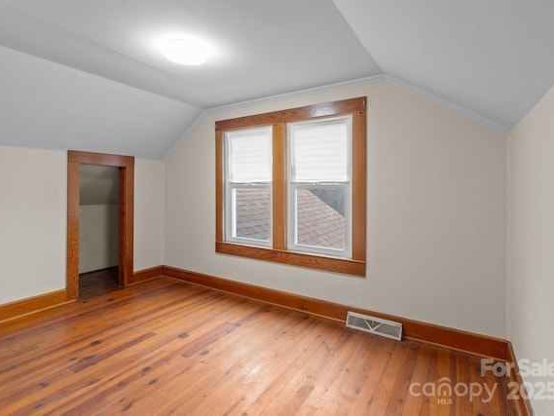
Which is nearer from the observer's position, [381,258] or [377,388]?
[377,388]

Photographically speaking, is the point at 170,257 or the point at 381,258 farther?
the point at 170,257

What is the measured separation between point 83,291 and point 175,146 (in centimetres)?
218

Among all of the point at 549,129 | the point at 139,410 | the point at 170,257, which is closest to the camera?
the point at 549,129

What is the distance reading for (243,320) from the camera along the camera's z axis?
3136mm

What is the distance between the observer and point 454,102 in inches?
97.2

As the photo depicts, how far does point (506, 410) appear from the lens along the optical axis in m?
1.93

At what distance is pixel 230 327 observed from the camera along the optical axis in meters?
2.96

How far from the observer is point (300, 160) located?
338 cm

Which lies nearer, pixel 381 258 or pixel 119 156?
pixel 381 258

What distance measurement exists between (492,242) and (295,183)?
180 cm

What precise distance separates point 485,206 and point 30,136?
406 cm

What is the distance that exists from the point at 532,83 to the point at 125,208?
4.13 metres

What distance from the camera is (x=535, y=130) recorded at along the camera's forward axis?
1.73 meters

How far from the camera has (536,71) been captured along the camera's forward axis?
4.60 feet

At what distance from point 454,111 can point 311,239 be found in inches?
67.8

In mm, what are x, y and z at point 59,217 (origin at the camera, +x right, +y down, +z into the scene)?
(-2383, 107, 3457)

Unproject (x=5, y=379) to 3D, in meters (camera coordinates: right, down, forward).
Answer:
(-1.83, 1.15, 2.11)

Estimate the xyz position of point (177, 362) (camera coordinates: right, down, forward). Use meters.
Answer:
(-0.74, 1.15, 2.36)

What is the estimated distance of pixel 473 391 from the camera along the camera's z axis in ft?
6.87

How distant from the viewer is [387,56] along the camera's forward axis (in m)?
2.24

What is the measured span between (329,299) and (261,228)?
1.11 metres

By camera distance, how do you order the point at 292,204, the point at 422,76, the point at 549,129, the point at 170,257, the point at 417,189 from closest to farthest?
the point at 549,129 → the point at 422,76 → the point at 417,189 → the point at 292,204 → the point at 170,257
